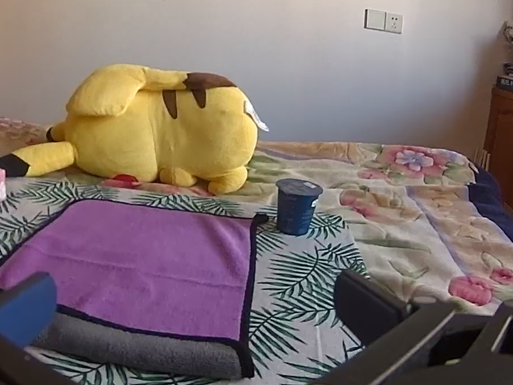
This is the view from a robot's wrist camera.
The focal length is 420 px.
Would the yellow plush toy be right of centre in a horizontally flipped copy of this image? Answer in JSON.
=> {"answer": "yes"}
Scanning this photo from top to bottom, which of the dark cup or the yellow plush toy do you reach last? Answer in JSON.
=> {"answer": "the dark cup"}
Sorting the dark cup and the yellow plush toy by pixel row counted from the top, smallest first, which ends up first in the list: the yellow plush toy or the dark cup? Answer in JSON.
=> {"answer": "the yellow plush toy"}
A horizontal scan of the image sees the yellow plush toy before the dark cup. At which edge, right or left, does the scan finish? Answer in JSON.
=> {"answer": "right"}
